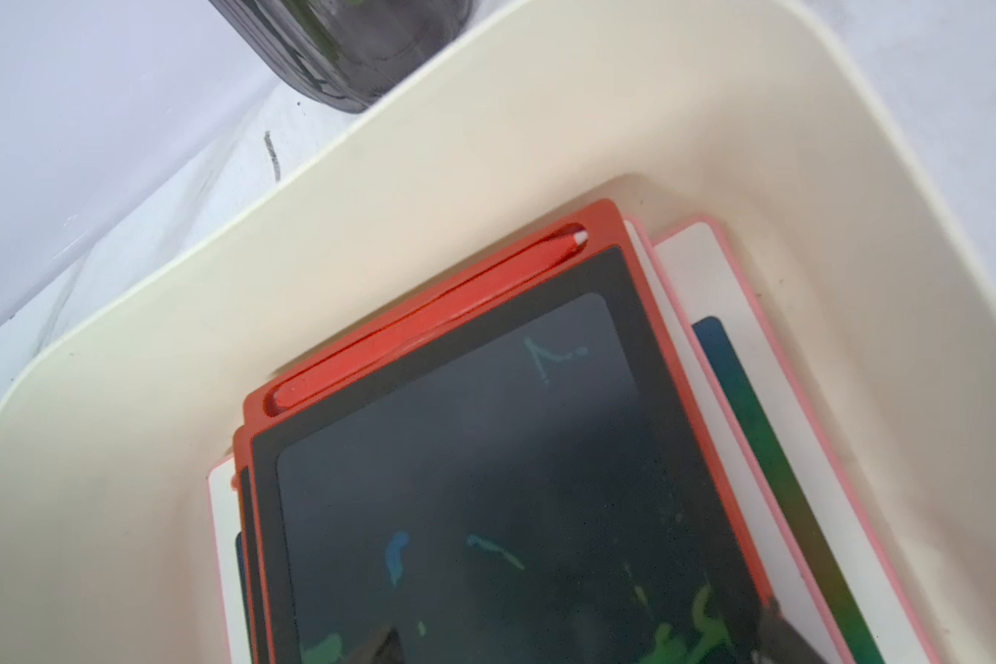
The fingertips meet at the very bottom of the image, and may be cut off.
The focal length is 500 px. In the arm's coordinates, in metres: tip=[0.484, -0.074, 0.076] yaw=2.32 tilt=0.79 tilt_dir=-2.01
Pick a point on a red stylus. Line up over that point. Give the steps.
Red stylus: at (424, 317)
Where the gripper would land: (622, 619)
Error right in the image ≈ -0.064 m
Error up in the image ≈ 0.080 m
Image right, in the arm's axes = (cos(yaw), sin(yaw)) = (cos(2.32), sin(2.32)) = (-0.681, 0.732)
Image up, in the arm's axes = (-sin(yaw), cos(yaw)) = (-0.732, -0.681)
Move = error right × image right + error up × image up = -0.064 × (-0.681, 0.732) + 0.080 × (-0.732, -0.681) = (-0.015, -0.101) m
Target = tip + move = (0.484, -0.074) + (-0.015, -0.101) = (0.469, -0.175) m
Distance to move = √((-0.015)² + (-0.101)²) = 0.102 m
Lined up before moving (within 0.02 m)? 0.102 ≥ 0.02, so no
